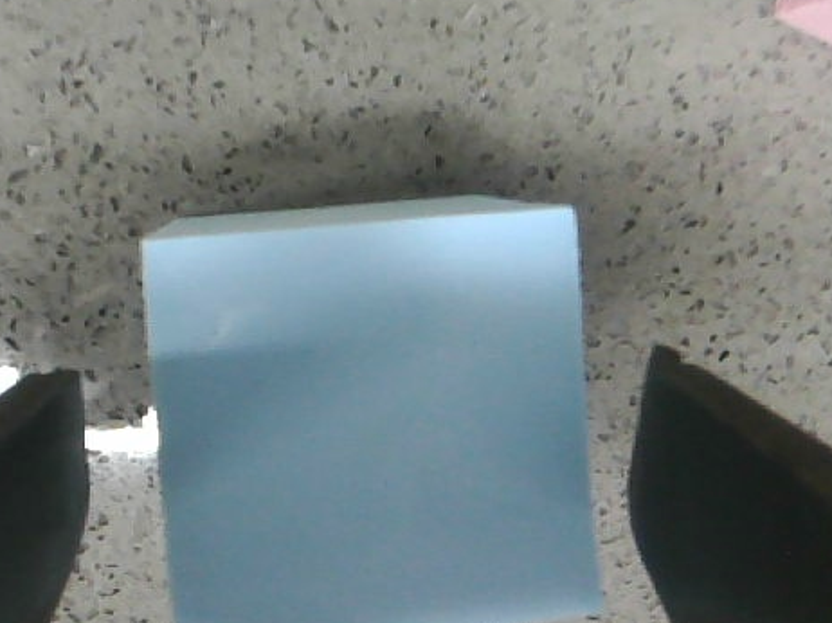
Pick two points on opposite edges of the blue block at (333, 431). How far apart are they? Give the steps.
True size ≈ 5.9 cm
Endpoints: (162, 446), (583, 410)
Apparent size = √((583 - 162)² + (446 - 410)²) = 423 px
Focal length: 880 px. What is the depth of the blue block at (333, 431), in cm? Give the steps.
Depth = focal length · true size / apparent size = 880 · 5.9 / 423 = 12.3 cm
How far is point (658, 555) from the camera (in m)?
0.099
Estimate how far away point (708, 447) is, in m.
0.090
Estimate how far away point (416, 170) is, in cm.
18.3
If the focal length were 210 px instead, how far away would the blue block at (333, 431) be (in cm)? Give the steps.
Depth = focal length · true size / apparent size = 210 · 5.9 / 423 = 2.9 cm
